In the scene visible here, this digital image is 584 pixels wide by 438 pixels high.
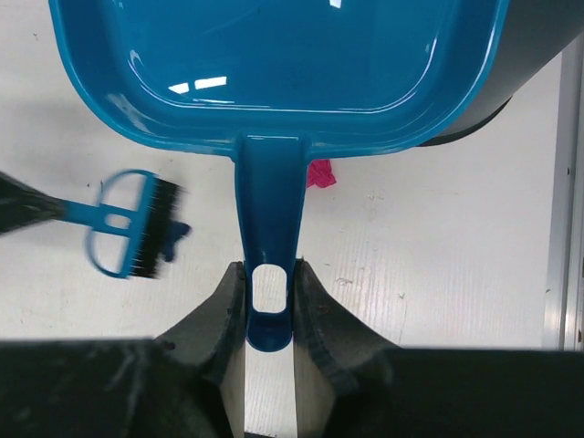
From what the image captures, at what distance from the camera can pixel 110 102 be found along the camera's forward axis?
0.361ft

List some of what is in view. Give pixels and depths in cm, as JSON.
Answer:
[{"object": "blue dustpan", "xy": [272, 64], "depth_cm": 11.6}, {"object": "black bin", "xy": [546, 55], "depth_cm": 29.2}]

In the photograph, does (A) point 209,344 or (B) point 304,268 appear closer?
(A) point 209,344

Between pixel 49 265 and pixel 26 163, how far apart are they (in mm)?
125

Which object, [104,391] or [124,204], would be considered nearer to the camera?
[104,391]

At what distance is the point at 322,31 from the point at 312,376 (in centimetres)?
9.4

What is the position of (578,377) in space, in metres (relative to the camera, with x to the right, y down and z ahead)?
(0.024, 0.013, 0.034)

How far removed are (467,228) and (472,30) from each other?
34.0cm

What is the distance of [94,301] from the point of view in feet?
1.388

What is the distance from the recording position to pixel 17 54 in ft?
1.517

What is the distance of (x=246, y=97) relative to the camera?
0.119 m

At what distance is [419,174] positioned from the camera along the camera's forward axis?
0.426 m

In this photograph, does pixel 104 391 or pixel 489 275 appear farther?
pixel 489 275

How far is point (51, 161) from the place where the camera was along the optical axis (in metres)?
0.445

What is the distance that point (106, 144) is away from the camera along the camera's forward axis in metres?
0.446

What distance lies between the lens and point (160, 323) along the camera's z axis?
1.369 feet

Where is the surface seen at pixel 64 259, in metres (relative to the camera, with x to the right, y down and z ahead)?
(-0.259, 0.046, 0.430)

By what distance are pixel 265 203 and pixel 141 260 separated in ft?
0.985
